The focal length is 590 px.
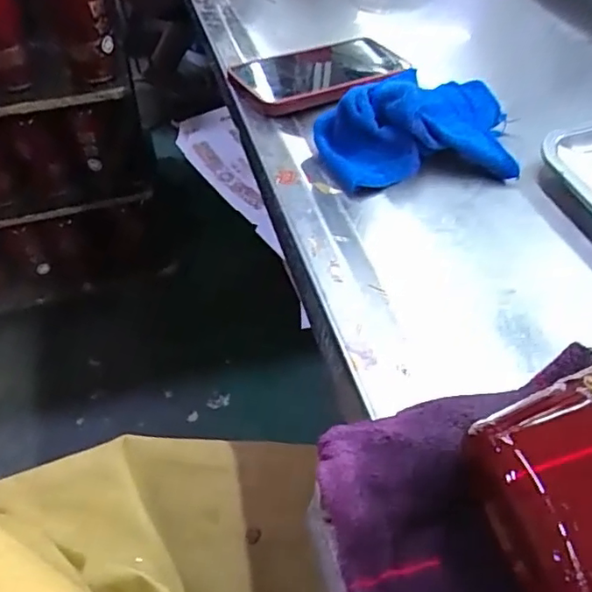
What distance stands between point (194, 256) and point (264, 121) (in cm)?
72.1

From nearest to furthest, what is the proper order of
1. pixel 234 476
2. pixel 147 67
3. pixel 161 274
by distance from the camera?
pixel 234 476
pixel 161 274
pixel 147 67

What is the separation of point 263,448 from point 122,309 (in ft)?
2.910

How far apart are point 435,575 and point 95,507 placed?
0.717 ft

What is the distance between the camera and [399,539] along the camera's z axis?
0.236 meters

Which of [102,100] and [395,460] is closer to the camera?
[395,460]

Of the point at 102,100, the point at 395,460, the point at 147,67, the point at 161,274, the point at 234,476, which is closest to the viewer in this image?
the point at 395,460

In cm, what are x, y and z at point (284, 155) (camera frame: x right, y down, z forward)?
(-1.0, -11.6, 48.2)

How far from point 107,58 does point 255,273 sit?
495 mm

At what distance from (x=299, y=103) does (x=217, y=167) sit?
38.5cm

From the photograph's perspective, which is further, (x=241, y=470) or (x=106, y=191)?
(x=106, y=191)

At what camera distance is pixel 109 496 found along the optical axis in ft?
1.194

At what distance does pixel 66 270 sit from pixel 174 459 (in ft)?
2.836

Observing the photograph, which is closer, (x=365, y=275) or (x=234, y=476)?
(x=365, y=275)

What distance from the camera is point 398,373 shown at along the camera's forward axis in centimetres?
33.1

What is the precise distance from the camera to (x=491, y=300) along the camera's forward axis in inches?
14.54

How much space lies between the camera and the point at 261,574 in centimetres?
38.7

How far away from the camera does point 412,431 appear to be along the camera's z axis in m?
0.252

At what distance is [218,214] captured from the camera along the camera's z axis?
113.9 centimetres

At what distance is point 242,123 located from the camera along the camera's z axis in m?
0.499

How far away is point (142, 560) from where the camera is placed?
33.9 cm

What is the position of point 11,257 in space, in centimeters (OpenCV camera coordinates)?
(-56.4, -7.7, 116.2)

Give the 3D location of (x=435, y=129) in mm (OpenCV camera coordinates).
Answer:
(111, -133, 465)
